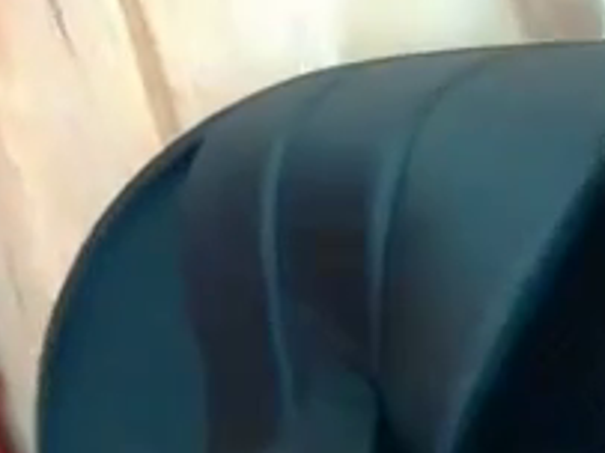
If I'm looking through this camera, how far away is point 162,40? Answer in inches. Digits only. 7.4
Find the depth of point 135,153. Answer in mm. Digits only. 195
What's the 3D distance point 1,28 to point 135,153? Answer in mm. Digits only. 45
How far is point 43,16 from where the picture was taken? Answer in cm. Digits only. 20.4
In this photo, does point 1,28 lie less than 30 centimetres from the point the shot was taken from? Yes
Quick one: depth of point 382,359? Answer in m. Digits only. 0.100
